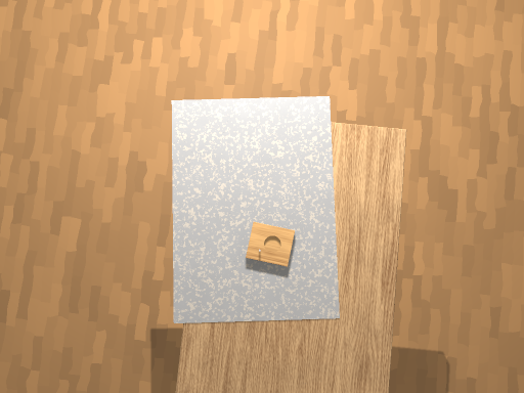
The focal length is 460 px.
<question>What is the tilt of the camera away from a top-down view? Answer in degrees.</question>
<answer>6</answer>
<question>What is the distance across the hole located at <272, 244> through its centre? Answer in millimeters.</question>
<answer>41</answer>
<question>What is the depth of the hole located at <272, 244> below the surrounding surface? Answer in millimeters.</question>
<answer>7</answer>
